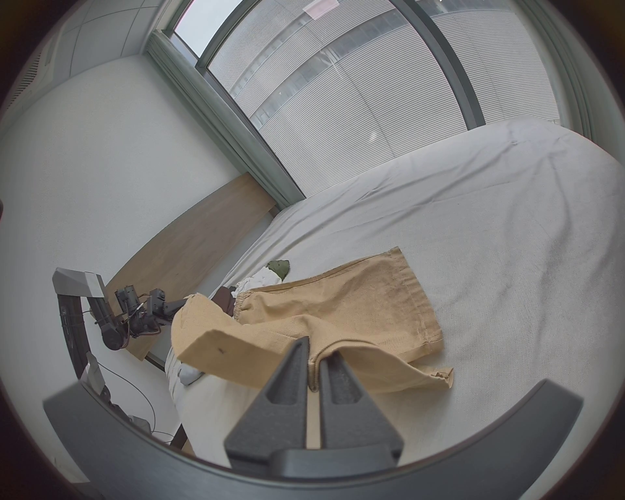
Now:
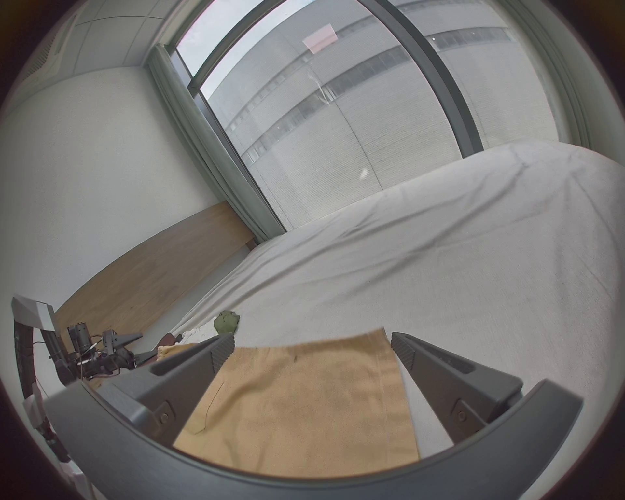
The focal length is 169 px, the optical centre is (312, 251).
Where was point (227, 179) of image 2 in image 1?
[248, 152]
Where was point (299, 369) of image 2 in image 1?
[351, 274]
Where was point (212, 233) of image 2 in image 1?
[240, 203]
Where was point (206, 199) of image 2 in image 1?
[230, 172]
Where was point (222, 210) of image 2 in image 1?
[245, 181]
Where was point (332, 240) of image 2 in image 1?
[355, 200]
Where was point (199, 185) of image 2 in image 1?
[220, 160]
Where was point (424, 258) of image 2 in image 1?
[424, 209]
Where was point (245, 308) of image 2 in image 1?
[291, 256]
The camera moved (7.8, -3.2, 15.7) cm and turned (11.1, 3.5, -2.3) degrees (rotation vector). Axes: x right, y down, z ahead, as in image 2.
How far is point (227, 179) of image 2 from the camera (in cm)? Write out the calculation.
In image 1: (248, 152)
Lens distortion: too large to triangulate
Depth ≈ 111.1 cm
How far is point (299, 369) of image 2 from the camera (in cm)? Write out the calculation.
In image 1: (351, 274)
Lens distortion: too large to triangulate
Depth ≈ 19.5 cm
